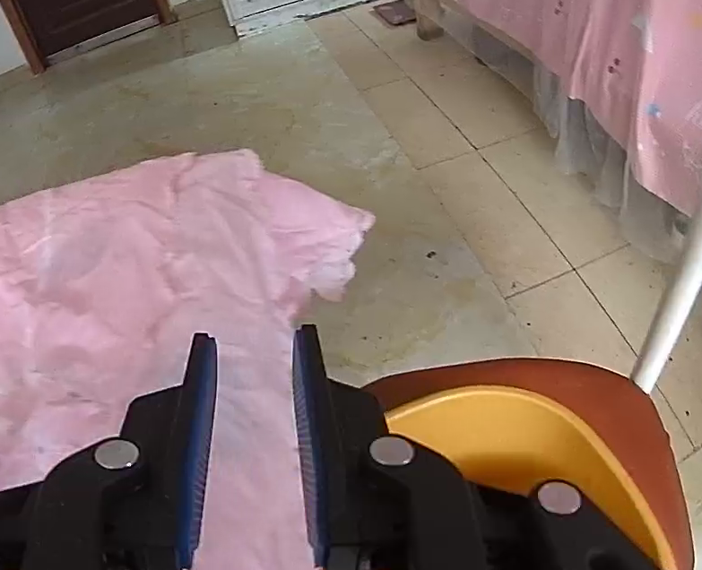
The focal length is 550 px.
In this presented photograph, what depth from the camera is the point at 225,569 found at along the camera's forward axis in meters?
0.17

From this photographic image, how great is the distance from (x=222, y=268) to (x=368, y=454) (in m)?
0.20

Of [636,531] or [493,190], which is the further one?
[493,190]

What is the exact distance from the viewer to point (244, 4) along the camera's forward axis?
224.0 centimetres

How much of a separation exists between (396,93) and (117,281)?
5.466 ft

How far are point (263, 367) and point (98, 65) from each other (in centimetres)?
277.5

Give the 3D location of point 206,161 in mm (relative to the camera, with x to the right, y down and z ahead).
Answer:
(-87, -75, 321)

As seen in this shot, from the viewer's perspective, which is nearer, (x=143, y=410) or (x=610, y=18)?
(x=143, y=410)

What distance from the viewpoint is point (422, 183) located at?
1.45 meters

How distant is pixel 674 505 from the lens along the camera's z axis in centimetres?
42.8

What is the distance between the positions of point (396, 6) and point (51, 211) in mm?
2333

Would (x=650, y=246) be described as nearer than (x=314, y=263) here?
No

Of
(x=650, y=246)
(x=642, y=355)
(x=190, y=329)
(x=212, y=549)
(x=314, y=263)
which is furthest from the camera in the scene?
(x=650, y=246)

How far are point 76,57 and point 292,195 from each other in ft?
9.54

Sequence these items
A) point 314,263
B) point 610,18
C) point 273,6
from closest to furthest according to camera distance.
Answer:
point 314,263 → point 610,18 → point 273,6

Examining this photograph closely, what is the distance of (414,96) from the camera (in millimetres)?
1737

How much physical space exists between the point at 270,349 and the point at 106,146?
1.92 m

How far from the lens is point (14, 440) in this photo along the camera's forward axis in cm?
19.5

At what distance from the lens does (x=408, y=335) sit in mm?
1147

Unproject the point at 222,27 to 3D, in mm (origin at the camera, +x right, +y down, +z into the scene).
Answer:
(-605, -1268, 2449)

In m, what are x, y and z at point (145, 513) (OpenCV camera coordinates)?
(-0.028, 0.034, 0.070)

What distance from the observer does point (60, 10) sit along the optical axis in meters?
2.41

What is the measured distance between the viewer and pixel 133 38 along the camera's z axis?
2.60m
